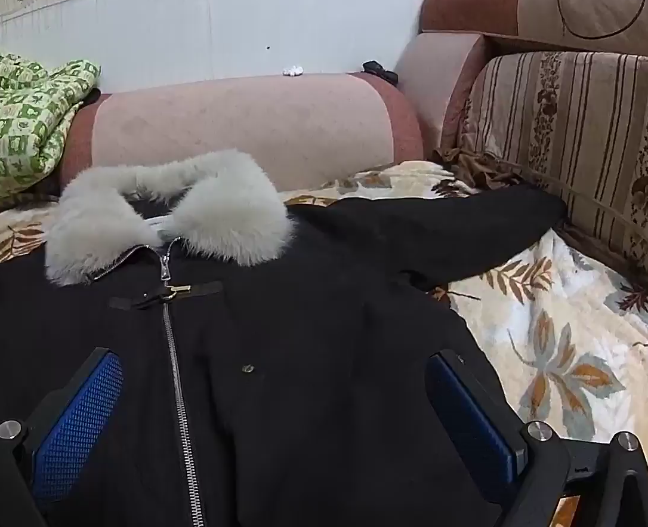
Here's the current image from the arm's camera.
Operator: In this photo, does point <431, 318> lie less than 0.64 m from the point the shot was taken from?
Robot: yes
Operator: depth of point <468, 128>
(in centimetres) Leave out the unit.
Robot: 77.1
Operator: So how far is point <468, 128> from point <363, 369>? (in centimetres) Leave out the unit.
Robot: 71.6
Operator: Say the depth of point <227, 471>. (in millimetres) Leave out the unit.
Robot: 200
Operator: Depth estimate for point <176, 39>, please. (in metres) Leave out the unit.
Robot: 0.763
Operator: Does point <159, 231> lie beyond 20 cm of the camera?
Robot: yes
